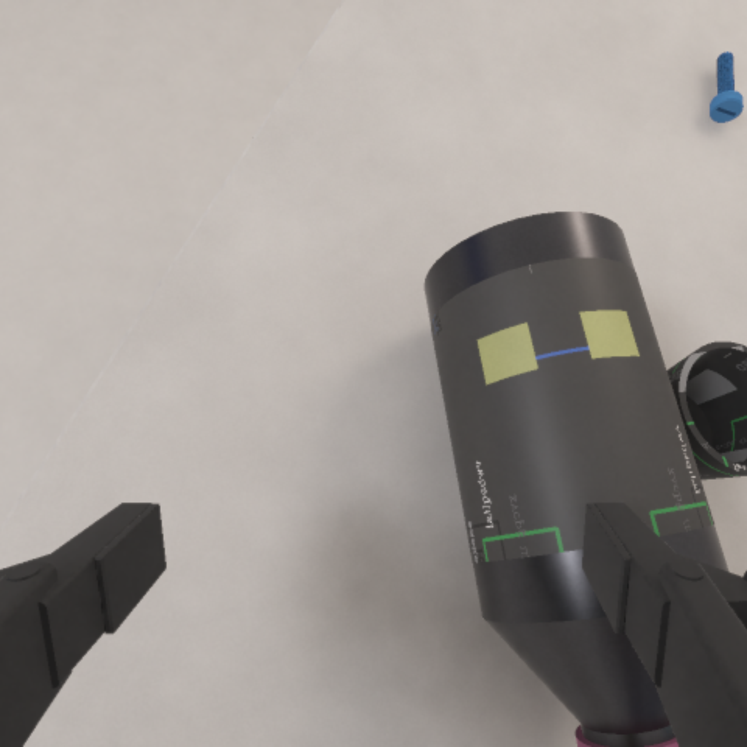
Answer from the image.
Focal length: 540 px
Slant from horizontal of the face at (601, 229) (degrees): 18
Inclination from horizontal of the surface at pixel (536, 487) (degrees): 43
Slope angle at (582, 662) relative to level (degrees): 55
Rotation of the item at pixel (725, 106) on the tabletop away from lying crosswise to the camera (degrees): 77
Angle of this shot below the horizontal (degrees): 69
